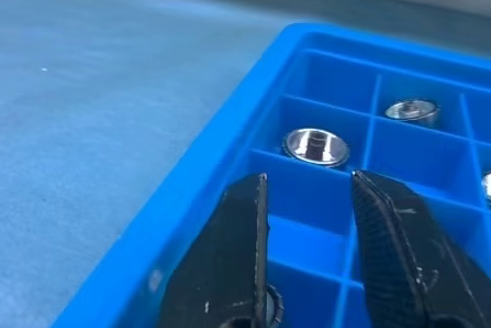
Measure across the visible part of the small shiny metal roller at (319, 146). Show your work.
Physical size ≈ 3.2 cm
Edge pixels: (284, 140), (348, 152)
Size in pixels = sqrt((348 - 284)^2 + (152 - 140)^2) = 65 px
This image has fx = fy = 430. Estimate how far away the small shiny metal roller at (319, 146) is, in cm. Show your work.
Distance from the camera = focal length * physical size / size in pixels = 430 * 3.2 / 65 = 21.2 cm
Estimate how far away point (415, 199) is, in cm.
8.0
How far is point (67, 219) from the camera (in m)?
0.200
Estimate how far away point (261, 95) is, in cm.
20.0
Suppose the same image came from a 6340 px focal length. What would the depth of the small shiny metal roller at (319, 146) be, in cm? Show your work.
Distance from the camera = focal length * physical size / size in pixels = 6340 * 3.2 / 65 = 312.1 cm
